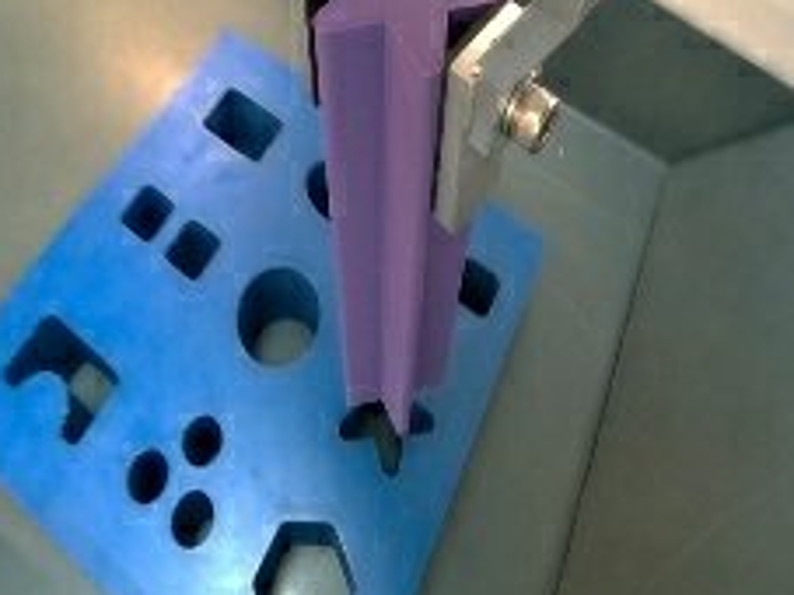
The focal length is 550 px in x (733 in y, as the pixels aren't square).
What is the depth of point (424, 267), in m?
0.15
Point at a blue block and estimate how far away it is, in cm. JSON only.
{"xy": [138, 358], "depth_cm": 27.2}
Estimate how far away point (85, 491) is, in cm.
24.6
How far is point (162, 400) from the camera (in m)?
0.27
